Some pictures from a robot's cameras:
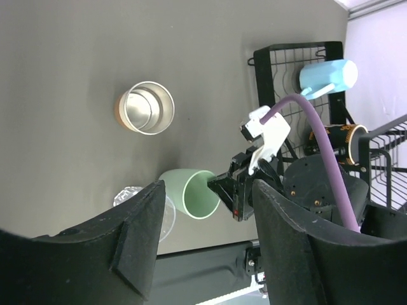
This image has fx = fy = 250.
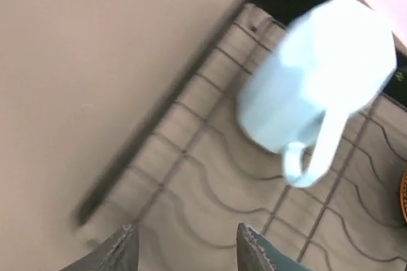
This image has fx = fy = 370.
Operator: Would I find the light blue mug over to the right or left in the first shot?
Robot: Right.
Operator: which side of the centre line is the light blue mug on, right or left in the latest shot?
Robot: Right.
